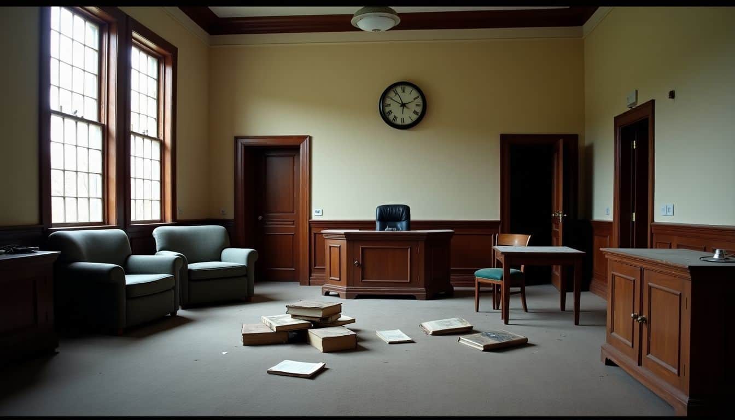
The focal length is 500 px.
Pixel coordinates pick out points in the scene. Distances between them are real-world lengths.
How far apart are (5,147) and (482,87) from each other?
5886 mm

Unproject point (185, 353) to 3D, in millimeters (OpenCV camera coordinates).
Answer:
(-1417, 1111, 3885)

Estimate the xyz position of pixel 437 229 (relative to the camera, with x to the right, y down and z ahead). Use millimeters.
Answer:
(1030, 287, 7387)

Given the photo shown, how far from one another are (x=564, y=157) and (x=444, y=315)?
9.82 ft

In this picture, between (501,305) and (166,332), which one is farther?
(501,305)

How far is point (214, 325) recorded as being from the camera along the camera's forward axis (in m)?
4.80

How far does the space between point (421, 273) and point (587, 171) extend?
10.0 ft

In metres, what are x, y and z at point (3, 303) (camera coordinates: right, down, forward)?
(-2.53, 0.65, 3.47)

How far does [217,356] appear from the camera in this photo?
3.79 meters

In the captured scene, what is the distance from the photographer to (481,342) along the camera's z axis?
13.1 ft

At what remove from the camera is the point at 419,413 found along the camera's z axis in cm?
272

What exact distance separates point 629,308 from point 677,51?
287 centimetres

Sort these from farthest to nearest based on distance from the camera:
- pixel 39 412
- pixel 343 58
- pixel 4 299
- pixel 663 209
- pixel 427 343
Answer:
pixel 343 58 > pixel 663 209 > pixel 427 343 > pixel 4 299 > pixel 39 412

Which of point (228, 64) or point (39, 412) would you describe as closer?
point (39, 412)

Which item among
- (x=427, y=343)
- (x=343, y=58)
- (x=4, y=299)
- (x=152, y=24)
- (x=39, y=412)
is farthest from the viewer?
(x=343, y=58)

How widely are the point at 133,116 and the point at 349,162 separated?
9.85 feet

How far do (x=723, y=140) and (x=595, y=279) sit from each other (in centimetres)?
300

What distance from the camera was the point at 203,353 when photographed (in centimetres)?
388

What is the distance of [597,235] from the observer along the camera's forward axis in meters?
6.65

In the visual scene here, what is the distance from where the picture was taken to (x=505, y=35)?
738 cm

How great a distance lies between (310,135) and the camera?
7602mm

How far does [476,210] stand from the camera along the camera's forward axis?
7.38 meters

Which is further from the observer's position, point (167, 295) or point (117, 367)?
point (167, 295)
